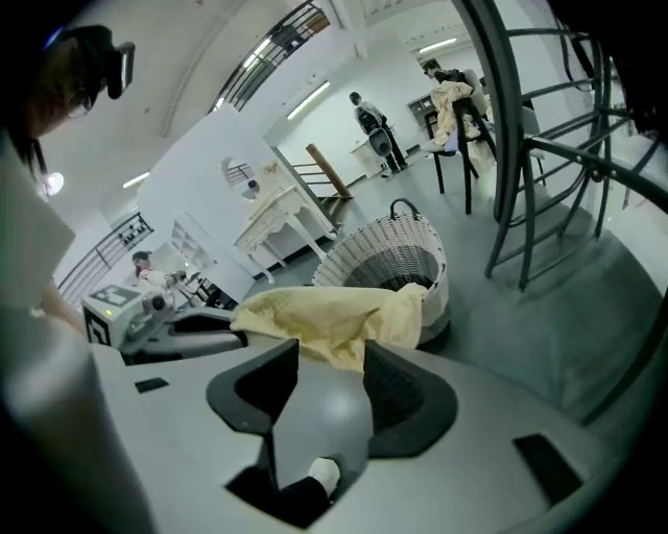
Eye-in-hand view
### how far away is the basket at x=392, y=261 from the camera in this shot
Use centimetres.
about 65 centimeters

### Point x=397, y=266 or point x=249, y=294: which one is farther away from the camera?
point x=249, y=294

### Next, the distance between point x=270, y=189 and point x=480, y=257. Use centimetres.
about 187 centimeters

### Estimate the distance from the camera to the white dressing table. Use centimetres.
about 141 centimeters

